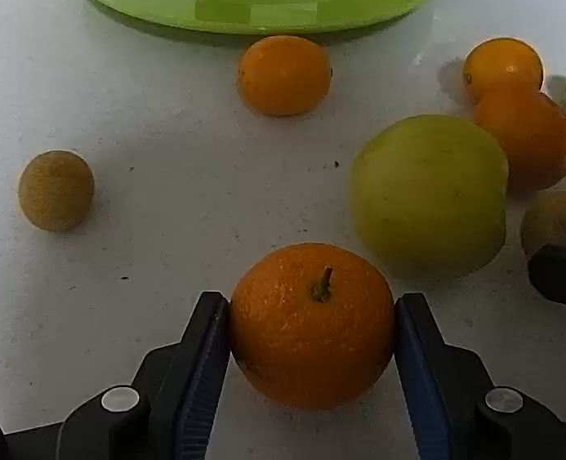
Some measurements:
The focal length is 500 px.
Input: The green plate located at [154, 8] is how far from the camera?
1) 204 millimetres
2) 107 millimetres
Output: 1
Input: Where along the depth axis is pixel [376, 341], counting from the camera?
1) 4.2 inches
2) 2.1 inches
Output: 1
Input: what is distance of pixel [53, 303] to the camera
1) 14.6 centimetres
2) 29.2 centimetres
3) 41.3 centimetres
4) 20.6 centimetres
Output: 1
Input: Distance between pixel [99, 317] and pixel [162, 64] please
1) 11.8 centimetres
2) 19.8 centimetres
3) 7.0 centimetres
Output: 1
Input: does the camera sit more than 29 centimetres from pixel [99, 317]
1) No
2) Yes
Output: 1
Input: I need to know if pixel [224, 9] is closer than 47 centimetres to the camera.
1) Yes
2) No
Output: 1
